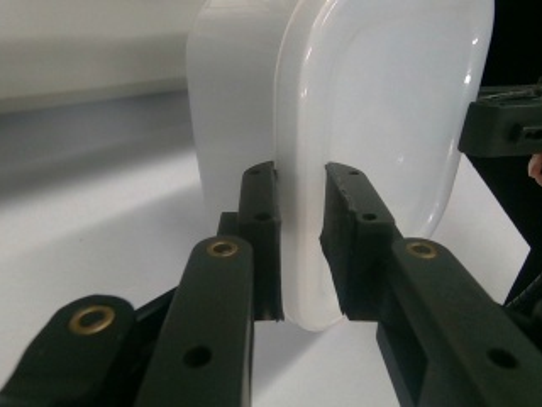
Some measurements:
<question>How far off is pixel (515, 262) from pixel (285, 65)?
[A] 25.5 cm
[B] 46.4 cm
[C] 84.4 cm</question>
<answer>[B]</answer>
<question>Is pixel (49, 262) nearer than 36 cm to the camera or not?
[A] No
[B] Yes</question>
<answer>[B]</answer>
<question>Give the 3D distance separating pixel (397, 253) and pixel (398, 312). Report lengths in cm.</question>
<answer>1.2 cm</answer>
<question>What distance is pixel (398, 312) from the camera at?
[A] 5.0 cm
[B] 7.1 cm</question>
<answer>[B]</answer>
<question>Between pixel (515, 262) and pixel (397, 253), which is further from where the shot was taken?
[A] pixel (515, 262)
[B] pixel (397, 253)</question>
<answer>[A]</answer>
